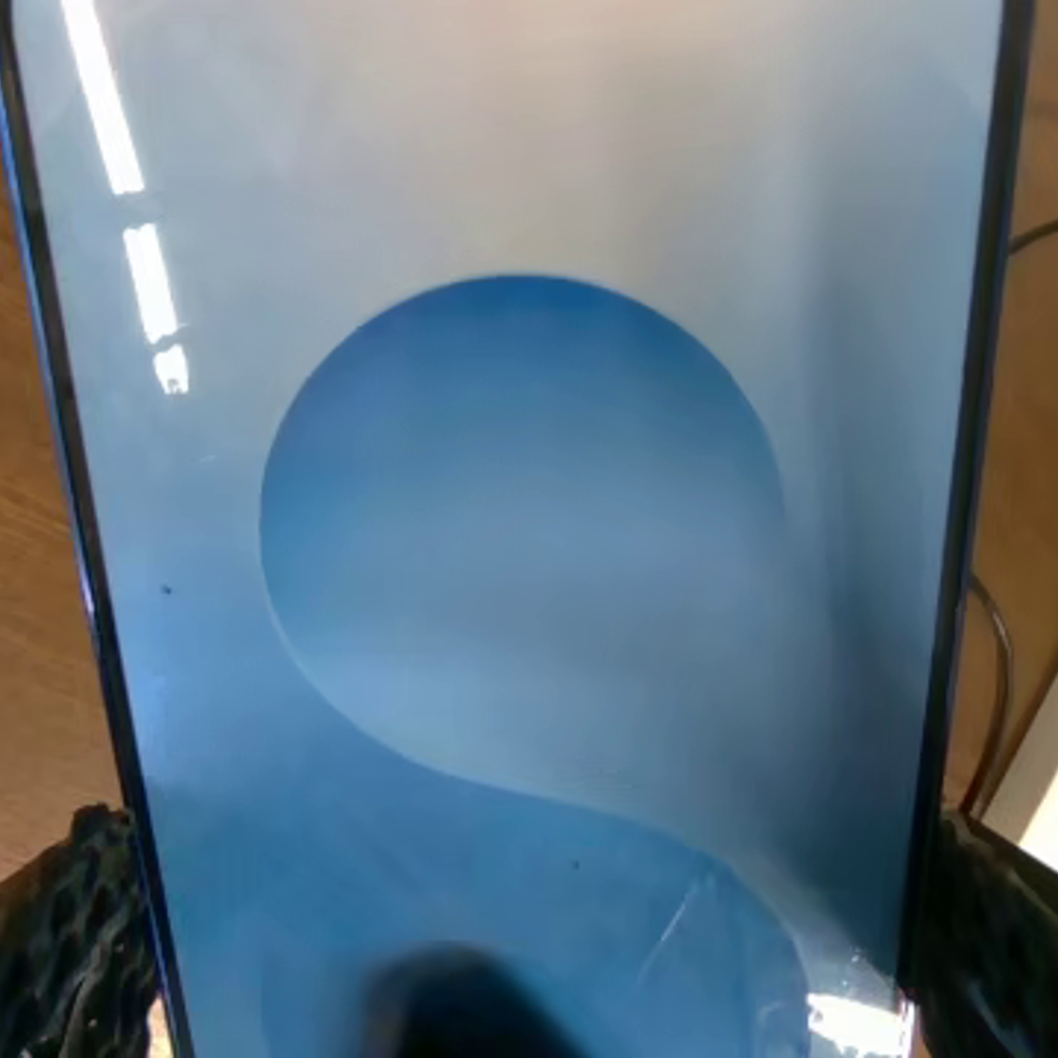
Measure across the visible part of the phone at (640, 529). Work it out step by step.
True size ≈ 8.0 cm
Edge pixels: (77, 529), (971, 529)
Apparent size = 971 - 77 = 894 px
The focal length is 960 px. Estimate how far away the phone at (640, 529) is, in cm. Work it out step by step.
Distance = focal length · true size / apparent size = 960 · 8.0 / 894 = 8.6 cm
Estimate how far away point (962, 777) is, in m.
0.490
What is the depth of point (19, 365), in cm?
26.2
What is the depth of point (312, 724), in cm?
8.5
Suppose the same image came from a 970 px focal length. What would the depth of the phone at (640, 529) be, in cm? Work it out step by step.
Distance = focal length · true size / apparent size = 970 · 8.0 / 894 = 8.7 cm
